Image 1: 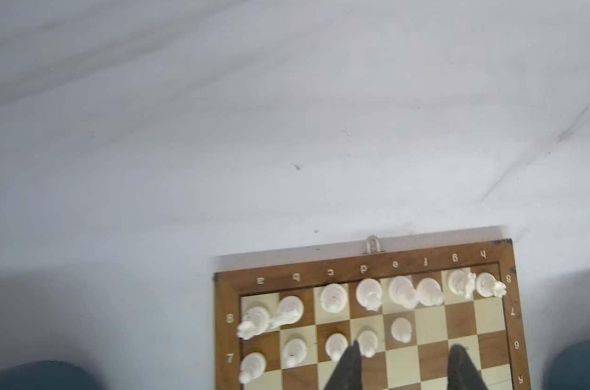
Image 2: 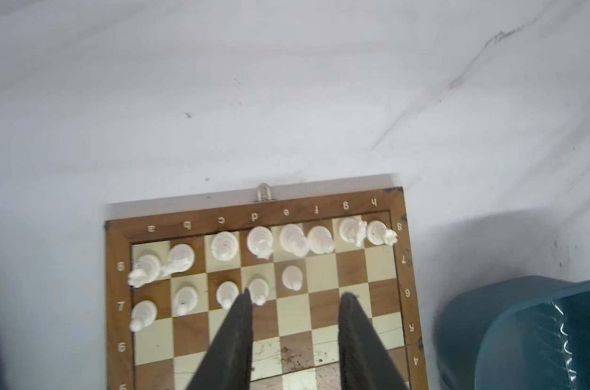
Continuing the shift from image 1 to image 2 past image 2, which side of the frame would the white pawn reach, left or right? left
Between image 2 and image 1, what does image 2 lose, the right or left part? left
